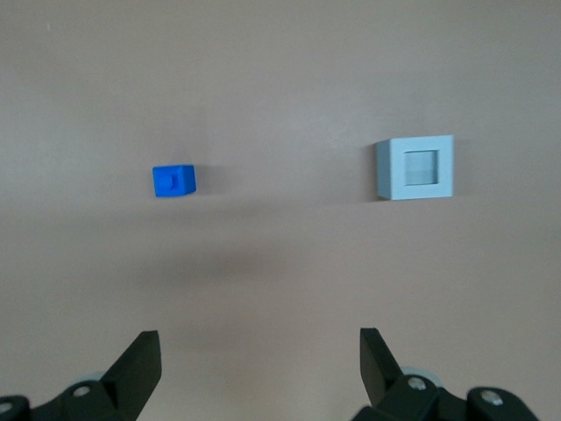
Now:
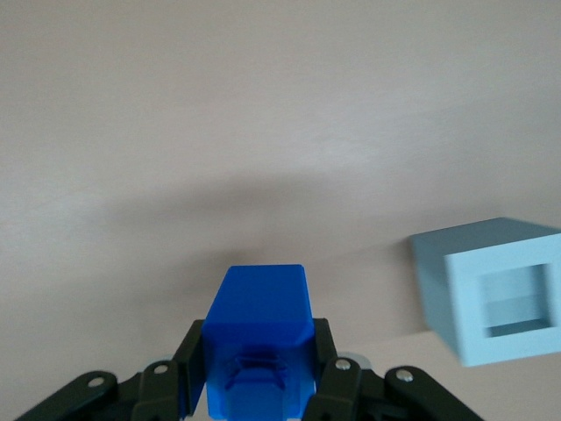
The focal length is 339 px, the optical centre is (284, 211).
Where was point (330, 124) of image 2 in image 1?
[337, 72]
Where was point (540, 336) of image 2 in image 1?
[431, 188]
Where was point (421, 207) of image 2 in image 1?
[383, 127]
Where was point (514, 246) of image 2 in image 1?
[423, 139]
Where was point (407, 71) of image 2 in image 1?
[384, 48]
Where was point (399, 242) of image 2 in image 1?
[368, 145]
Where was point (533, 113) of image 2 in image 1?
[451, 82]
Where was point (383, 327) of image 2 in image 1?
[353, 196]
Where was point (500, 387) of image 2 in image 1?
[416, 241]
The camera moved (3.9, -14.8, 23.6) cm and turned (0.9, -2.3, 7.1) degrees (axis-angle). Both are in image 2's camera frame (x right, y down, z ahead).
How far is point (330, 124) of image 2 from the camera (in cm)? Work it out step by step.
Same point in image 1: (337, 72)
Lens distortion: small
With the camera's turn undone = (337, 72) rotated by (-0.9, 2.3, -7.1) degrees = (333, 71)
Shift in y = 71 - 124 = -53 px
Pixels from centre = 71 - 211 = -140 px
Depth = (focal length × move down - pixels from centre × move ahead) / shift = (339 × (-14.8) - (-140) × 23.6) / (-53) = (-5017.2 - (-3304)) / (-53) = -1713.2 / (-53) = 32.3 cm
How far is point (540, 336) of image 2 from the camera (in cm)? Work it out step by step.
Same point in image 1: (431, 188)
Lens distortion: small
With the camera's turn undone = (431, 188) rotated by (-0.9, 2.3, -7.1) degrees = (443, 174)
Shift in y = 174 - 336 = -162 px
Pixels from centre = 174 - 211 = -37 px
Depth = (focal length × move down - pixels from centre × move ahead) / shift = (339 × (-14.8) - (-37) × 23.6) / (-162) = (-5017.2 - (-873.2)) / (-162) = -4144 / (-162) = 25.6 cm
